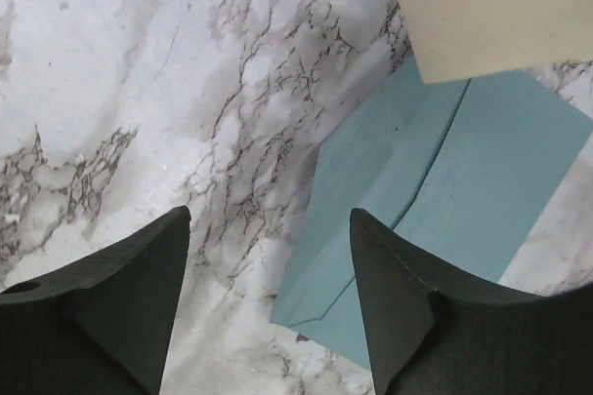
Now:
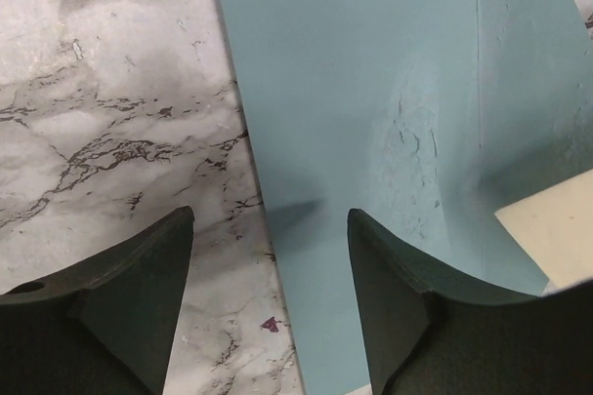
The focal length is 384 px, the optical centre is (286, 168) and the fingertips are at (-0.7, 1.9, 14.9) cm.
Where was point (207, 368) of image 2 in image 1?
[279, 381]
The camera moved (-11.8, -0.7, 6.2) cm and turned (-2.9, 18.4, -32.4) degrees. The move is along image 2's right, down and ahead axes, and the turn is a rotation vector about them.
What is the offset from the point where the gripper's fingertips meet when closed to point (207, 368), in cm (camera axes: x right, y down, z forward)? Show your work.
Match in image 1: (279, 381)
Lens distortion: small
Corrected for the turn = (279, 381) rotated by (2.9, -18.4, 32.4) degrees = (38, 303)
Disparity in x = 38 − 207 = -169 px
Pixels from centre = 38 − 286 = -248 px
Depth = (focal length × move right − pixels from centre × move ahead) ÷ disparity = (384 × (-11.8) − (-248) × 6.2) ÷ (-169) = (-4531.2 − (-1537.6)) ÷ (-169) = -2993.6 ÷ (-169) = 17.7 cm
Right of the camera = (x − centre x) × depth ÷ focal length = (207 − 286) × 17.7 ÷ 384 = -3.6 cm
Down from the camera = (y − centre y) × depth ÷ focal length = (368 − 168) × 17.7 ÷ 384 = 9.2 cm
From the fingertips = (right, down, depth) − fingertips = (-3.6, 9.2, 17.7) − (-0.7, 1.9, 14.9) = (-2.9, 7.3, 2.8) cm
Is that point where the fingertips would close? no
